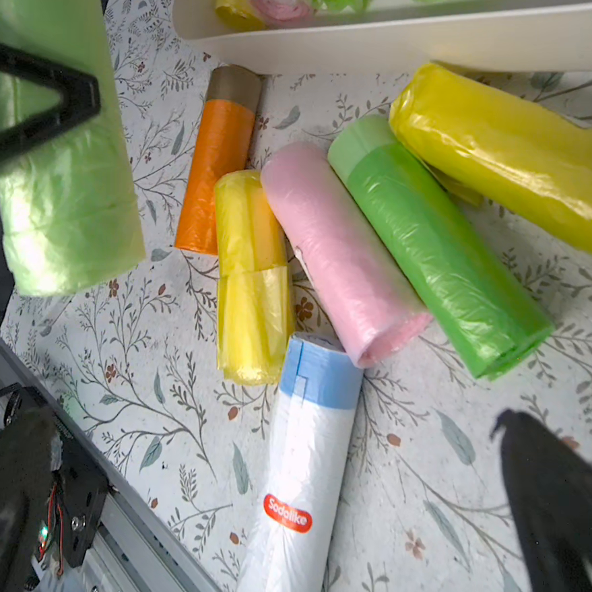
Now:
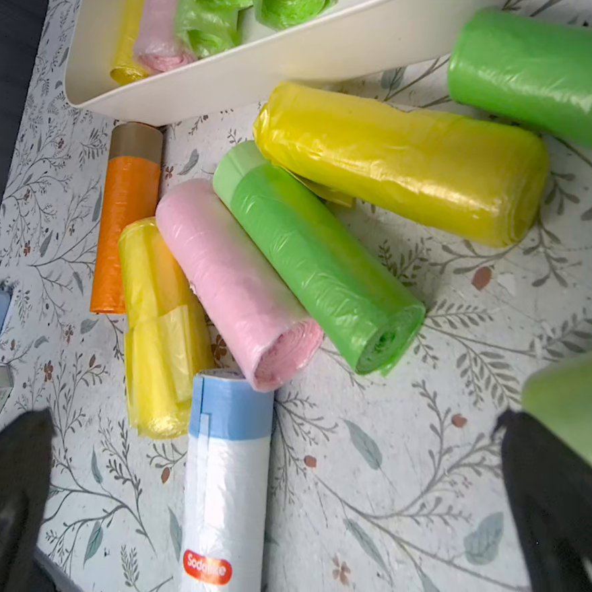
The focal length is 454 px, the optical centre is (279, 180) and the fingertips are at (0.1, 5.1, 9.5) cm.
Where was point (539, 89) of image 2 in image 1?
out of view
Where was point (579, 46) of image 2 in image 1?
out of view
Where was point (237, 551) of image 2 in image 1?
[319, 506]
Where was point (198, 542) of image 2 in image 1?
[280, 490]
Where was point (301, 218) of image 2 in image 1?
[432, 210]
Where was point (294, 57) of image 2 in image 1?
[452, 42]
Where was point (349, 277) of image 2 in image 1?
[484, 283]
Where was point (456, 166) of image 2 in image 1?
out of view
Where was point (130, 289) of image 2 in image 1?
[226, 238]
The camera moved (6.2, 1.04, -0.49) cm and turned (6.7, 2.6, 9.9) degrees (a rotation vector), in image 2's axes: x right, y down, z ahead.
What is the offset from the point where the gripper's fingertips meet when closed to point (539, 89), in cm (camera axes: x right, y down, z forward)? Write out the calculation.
Same point in image 1: out of view, so can't triangulate
Depth by eye ≈ 18.4 cm
Right of the camera ≈ 10.6 cm
Down from the camera ≈ -3.4 cm
From the fingertips = (right, down, depth) − fingertips = (10.6, -3.4, 18.4) − (0.1, 5.1, 9.5) = (10.5, -8.5, 8.9) cm
If I closed now, would that point be between the fingertips? no
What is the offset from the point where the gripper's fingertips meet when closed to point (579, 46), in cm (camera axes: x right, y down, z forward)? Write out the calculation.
Same point in image 1: out of view, so can't triangulate
Depth by eye ≈ 17.7 cm
Right of the camera ≈ 11.8 cm
Down from the camera ≈ -4.9 cm
From the fingertips = (right, down, depth) − fingertips = (11.8, -4.9, 17.7) − (0.1, 5.1, 9.5) = (11.7, -10.0, 8.2) cm
If I closed now, would that point be between the fingertips? no
